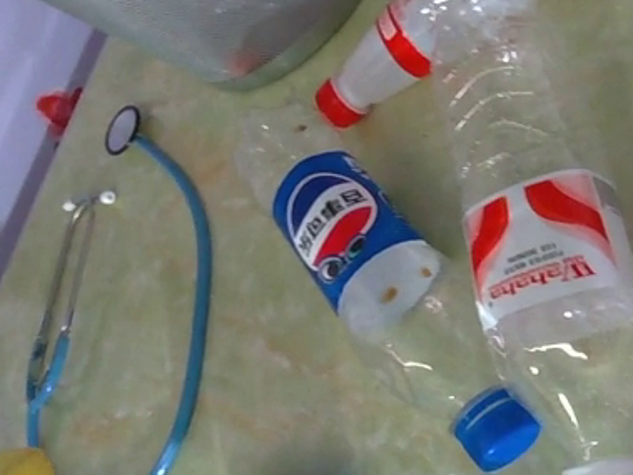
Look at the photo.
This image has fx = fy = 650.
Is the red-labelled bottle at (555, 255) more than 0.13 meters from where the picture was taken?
yes
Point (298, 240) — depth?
0.329 meters
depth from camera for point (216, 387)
0.417 meters
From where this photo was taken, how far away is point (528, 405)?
0.240 meters
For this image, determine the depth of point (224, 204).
0.467 meters
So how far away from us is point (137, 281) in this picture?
0.508 meters
